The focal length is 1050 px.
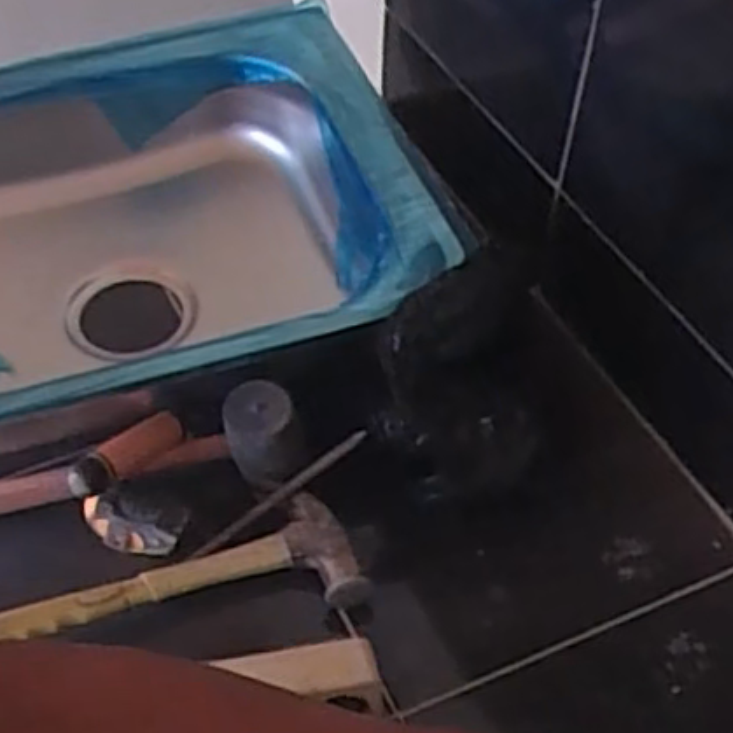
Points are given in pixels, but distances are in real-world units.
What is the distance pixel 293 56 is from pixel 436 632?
58.6cm

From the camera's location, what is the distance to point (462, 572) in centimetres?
74.6

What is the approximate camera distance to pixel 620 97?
2.576 ft

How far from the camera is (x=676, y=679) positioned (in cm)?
69.7

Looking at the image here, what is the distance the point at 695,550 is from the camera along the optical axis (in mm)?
776

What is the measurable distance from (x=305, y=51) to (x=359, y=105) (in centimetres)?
11.0

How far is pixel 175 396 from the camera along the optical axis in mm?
811

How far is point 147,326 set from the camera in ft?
3.374

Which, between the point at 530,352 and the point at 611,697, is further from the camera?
the point at 530,352

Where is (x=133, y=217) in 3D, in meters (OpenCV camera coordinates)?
(-0.230, -0.146, 1.042)

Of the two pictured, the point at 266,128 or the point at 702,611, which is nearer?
the point at 702,611

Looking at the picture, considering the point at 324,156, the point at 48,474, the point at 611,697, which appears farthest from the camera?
the point at 324,156

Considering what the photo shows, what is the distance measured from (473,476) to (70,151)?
1.717 ft

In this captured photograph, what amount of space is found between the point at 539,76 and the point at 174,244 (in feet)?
1.571

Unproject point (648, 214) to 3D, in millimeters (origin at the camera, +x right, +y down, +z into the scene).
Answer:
(212, -113, 839)

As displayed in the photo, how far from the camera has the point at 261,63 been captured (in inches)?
40.01

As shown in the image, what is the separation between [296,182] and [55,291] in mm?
253

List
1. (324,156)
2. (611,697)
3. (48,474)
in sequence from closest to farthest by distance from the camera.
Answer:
(611,697)
(48,474)
(324,156)

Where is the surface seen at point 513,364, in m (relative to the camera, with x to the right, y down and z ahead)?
(0.103, 0.000, 0.763)

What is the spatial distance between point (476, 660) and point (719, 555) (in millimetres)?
200

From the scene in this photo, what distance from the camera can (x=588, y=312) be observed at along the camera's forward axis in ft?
3.407

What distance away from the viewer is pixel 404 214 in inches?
33.22

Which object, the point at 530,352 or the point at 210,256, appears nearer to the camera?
the point at 530,352
